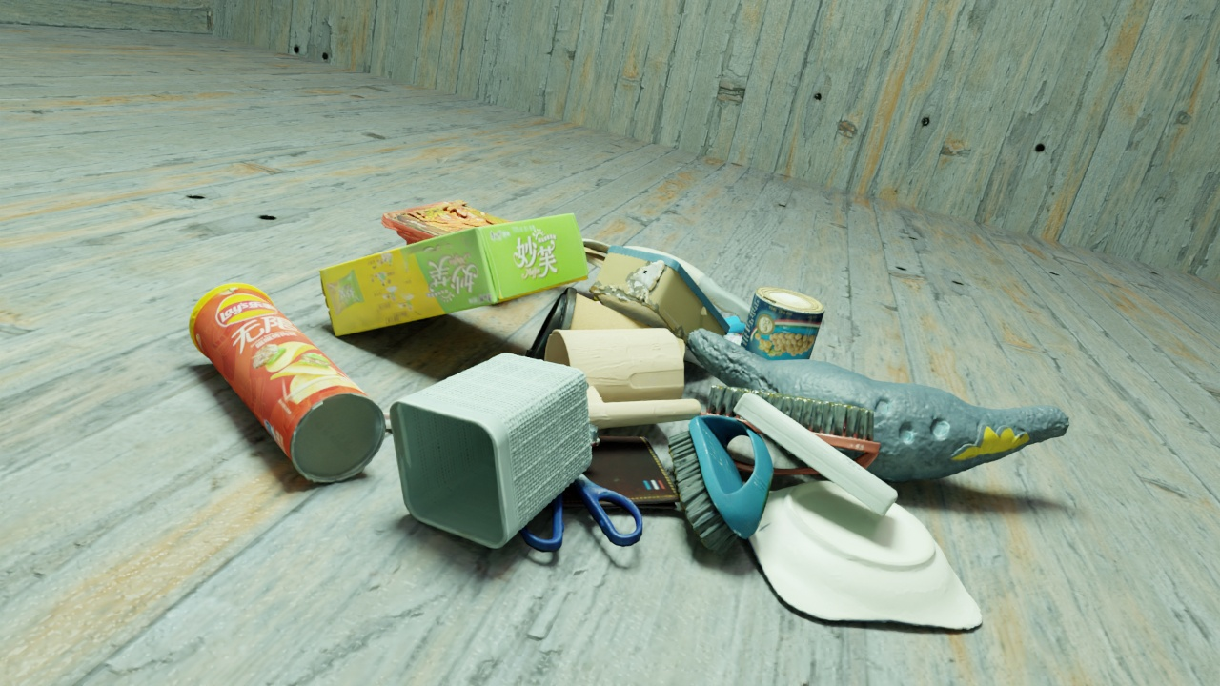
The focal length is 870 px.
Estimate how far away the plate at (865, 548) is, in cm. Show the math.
Opposite edges: (750, 537), (981, 614)
Real size across the view: about 18.1 cm
Size in pixels = sqrt((981 - 750)^2 + (614 - 537)^2) = 243 px
Depth = focal length * real size / size in pixels = 870 * 18.1 / 243 = 64.8 cm
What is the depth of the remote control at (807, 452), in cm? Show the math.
Opposite edges: (740, 399), (891, 506)
Real size across the view: about 14.1 cm
Size in pixels = sqrt((891 - 740)^2 + (506 - 399)^2) = 185 px
Depth = focal length * real size / size in pixels = 870 * 14.1 / 185 = 66.3 cm
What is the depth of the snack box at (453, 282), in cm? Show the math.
Opposite edges: (324, 300), (582, 244)
Real size across the view: about 25.6 cm
Size in pixels = sqrt((582 - 324)^2 + (300 - 244)^2) = 264 px
Depth = focal length * real size / size in pixels = 870 * 25.6 / 264 = 84.4 cm
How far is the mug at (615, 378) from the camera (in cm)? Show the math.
Opposite edges: (544, 359), (684, 350)
Real size across the view: about 12.1 cm
Size in pixels = sqrt((684 - 544)^2 + (359 - 350)^2) = 140 px
Depth = focal length * real size / size in pixels = 870 * 12.1 / 140 = 75.2 cm
